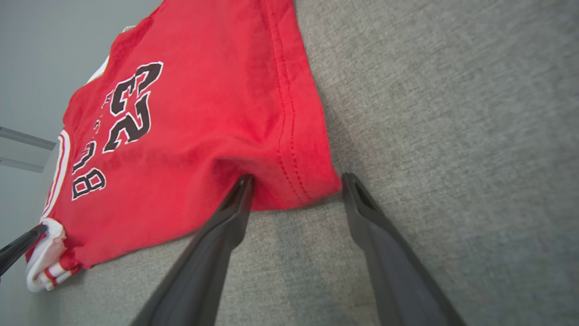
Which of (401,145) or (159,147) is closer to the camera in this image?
(401,145)

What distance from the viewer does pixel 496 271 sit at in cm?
6.5

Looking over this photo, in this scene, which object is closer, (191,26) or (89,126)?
(191,26)

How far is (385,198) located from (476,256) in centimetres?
3.2

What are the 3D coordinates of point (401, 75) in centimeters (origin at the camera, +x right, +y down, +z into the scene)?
(4.6, -3.5, 9.2)

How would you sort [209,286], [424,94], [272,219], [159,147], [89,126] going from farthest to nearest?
[89,126] → [159,147] → [272,219] → [424,94] → [209,286]

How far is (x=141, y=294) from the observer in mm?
147

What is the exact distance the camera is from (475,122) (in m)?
0.076

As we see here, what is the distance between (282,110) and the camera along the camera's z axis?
116mm

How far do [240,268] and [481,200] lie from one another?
0.105m

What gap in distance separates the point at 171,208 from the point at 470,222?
156 millimetres

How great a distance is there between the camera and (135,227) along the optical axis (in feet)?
0.529

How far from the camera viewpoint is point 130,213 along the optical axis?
6.68 inches

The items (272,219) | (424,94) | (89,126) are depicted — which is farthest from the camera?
(89,126)

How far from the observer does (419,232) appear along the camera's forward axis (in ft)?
0.256

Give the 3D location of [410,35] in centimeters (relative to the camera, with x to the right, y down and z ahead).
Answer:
(5.1, -5.4, 9.4)

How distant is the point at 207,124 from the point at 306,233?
3.57 inches

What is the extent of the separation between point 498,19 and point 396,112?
0.049 meters

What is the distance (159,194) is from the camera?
155mm

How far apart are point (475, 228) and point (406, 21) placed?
0.087m

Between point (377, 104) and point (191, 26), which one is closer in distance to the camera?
point (377, 104)

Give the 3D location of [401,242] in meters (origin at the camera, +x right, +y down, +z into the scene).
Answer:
(0.033, 0.024, 0.066)

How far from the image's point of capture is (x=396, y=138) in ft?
0.289
